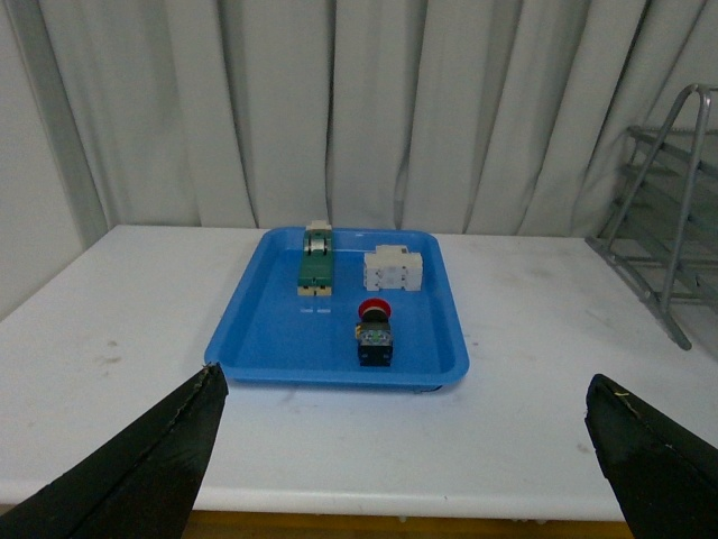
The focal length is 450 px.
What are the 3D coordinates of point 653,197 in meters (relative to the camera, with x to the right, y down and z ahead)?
(0.403, -0.108, 0.607)

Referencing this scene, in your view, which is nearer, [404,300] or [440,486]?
[440,486]

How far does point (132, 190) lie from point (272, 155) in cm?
24.7

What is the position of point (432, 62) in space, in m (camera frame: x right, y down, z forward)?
(0.099, -0.288, 0.601)

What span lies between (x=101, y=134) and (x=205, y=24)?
0.797ft

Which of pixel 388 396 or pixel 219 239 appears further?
pixel 219 239

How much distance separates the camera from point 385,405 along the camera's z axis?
1.415ft

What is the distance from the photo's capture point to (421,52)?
0.602 meters

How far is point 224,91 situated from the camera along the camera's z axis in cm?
63.5

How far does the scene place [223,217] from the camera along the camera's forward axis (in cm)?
75.0

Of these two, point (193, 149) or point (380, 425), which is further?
point (193, 149)

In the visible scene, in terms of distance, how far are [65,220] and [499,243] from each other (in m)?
0.671

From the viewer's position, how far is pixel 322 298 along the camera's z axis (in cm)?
58.9

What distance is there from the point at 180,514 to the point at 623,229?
74.1 centimetres

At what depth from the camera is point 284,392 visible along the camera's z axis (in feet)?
1.458

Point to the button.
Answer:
(375, 331)

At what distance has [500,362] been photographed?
0.488m

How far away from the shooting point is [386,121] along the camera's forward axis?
652 millimetres
